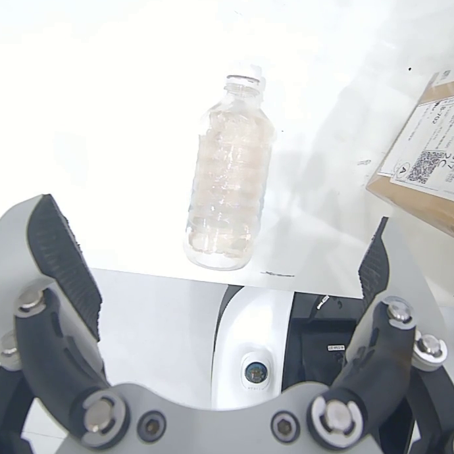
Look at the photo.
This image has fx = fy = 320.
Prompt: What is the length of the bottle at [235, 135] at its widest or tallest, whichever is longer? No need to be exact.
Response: 20 cm.

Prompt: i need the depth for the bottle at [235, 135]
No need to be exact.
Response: 27 cm.

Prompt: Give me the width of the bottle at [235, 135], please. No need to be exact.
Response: 7 cm.

